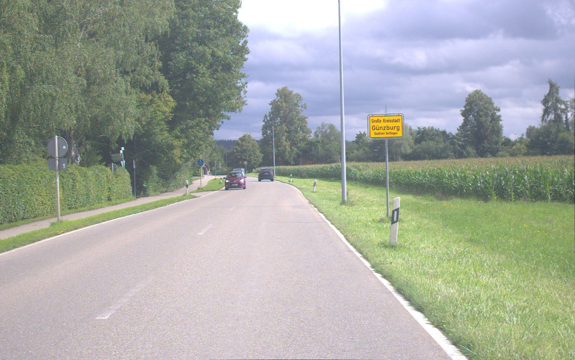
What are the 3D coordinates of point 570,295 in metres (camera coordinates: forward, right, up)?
(13.17, 3.65, -1.52)

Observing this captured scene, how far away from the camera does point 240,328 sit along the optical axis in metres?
9.51

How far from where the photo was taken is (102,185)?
5821 cm

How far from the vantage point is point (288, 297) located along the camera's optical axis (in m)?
11.9

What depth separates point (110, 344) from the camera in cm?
864

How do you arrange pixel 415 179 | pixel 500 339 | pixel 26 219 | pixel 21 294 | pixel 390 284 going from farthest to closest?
pixel 415 179, pixel 26 219, pixel 390 284, pixel 21 294, pixel 500 339

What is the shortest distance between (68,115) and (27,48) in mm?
8739

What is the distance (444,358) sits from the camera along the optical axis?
8.17m

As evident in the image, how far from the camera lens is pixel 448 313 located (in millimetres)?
10049

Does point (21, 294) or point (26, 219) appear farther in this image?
point (26, 219)

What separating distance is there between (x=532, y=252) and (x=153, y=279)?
767 centimetres

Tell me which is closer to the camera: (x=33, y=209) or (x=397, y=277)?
(x=397, y=277)

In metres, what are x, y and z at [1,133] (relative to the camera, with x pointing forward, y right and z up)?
(43.09, -11.91, 1.81)

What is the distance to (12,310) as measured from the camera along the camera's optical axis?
10.8m

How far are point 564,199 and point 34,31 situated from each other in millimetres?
23406

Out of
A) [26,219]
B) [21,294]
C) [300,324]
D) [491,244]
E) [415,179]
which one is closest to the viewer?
[300,324]

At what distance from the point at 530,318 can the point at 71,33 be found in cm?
3617

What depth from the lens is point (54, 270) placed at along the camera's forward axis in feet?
49.0

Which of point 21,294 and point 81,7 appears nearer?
point 21,294

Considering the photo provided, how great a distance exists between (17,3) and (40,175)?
8.45 meters

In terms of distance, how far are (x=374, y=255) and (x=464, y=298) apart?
5387 millimetres

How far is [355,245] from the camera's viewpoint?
19744mm

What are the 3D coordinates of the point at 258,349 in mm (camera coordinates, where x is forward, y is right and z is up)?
(8456, -224, -1415)
